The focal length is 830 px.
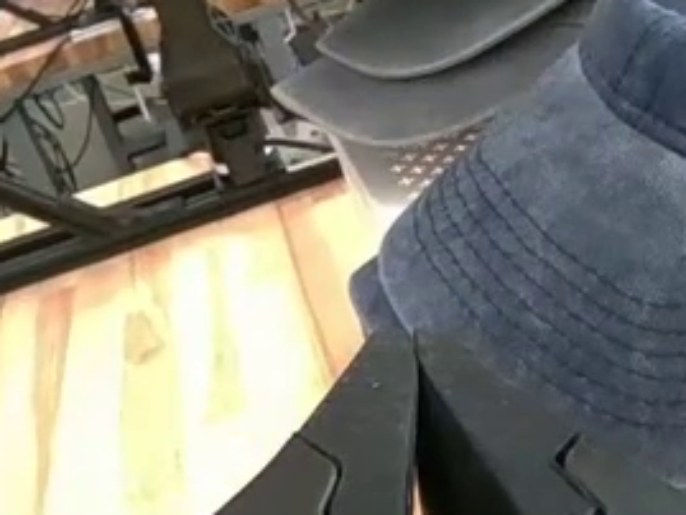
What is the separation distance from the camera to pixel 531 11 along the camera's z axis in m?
0.312

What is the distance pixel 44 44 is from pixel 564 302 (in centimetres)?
182.8

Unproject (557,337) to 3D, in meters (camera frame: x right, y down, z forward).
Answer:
(0.049, 0.018, 0.188)

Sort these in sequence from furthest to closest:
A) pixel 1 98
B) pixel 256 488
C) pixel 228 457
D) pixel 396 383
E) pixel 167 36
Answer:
1. pixel 1 98
2. pixel 167 36
3. pixel 228 457
4. pixel 396 383
5. pixel 256 488

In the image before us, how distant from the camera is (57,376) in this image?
24.51 inches

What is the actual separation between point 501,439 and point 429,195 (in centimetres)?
16.0

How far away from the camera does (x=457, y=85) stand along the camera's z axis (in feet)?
1.063

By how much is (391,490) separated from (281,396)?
18.46 inches

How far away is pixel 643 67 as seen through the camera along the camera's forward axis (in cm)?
19.1

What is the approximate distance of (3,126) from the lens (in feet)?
6.379

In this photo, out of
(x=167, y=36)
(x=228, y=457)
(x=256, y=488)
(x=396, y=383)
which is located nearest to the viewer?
(x=256, y=488)

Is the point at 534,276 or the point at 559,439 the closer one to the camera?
the point at 559,439

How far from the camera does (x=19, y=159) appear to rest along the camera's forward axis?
2.063 meters

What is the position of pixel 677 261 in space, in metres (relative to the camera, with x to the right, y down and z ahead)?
(0.074, 0.001, 0.181)

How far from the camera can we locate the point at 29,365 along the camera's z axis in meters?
0.645

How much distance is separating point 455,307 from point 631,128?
0.060m

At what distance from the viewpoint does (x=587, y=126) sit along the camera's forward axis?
0.666 feet

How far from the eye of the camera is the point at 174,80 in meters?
0.670

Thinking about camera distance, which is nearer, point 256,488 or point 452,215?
point 256,488

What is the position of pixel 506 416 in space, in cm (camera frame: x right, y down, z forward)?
(1.6, 1.5, 7.9)

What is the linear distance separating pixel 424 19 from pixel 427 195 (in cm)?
13.0

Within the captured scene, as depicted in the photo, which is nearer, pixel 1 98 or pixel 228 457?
pixel 228 457

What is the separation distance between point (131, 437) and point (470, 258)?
38.8 cm
